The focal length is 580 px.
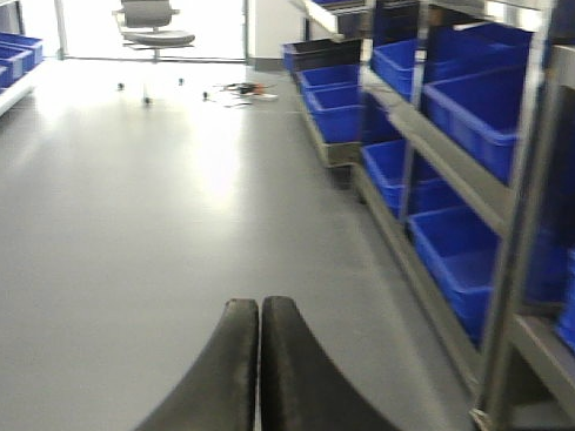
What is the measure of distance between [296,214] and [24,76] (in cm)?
224.2

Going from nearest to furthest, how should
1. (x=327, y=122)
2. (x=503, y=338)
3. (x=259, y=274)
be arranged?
1. (x=503, y=338)
2. (x=259, y=274)
3. (x=327, y=122)

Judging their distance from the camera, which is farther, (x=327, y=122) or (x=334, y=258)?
(x=327, y=122)

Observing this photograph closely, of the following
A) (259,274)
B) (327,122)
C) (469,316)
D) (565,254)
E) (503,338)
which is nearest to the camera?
(565,254)

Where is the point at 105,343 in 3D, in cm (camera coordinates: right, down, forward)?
(-51.7, 36.3, 163.6)

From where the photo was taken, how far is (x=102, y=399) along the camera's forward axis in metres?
1.43

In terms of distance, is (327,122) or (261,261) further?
(327,122)

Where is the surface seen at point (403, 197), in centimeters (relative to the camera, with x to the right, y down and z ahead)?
(37.4, -5.8, 191.0)

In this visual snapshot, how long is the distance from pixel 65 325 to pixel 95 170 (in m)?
1.31

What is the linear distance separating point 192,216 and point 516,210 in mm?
1544

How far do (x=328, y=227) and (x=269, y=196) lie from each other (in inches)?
15.35

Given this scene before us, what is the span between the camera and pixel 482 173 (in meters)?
1.30

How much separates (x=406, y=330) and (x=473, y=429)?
15.42 inches

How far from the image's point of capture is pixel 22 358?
156.2 cm

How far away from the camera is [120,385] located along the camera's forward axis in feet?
4.87

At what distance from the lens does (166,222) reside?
2.36m

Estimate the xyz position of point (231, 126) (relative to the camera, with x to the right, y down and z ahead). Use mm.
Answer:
(-363, -568, 3650)

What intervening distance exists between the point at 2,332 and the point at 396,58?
1.62m

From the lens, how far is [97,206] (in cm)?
247.4

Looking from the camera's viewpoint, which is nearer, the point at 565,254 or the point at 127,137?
the point at 565,254

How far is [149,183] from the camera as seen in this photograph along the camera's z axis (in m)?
2.73

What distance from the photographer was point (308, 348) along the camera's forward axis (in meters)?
0.10

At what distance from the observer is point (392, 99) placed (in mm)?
2018
